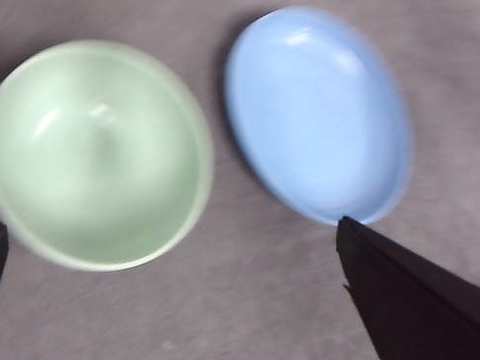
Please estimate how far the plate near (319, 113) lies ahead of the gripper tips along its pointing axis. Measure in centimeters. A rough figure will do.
29 centimetres

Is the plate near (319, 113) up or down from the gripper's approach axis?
down

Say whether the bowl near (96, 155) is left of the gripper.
yes

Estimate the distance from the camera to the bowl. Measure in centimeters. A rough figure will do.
32 centimetres

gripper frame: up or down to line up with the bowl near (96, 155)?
down

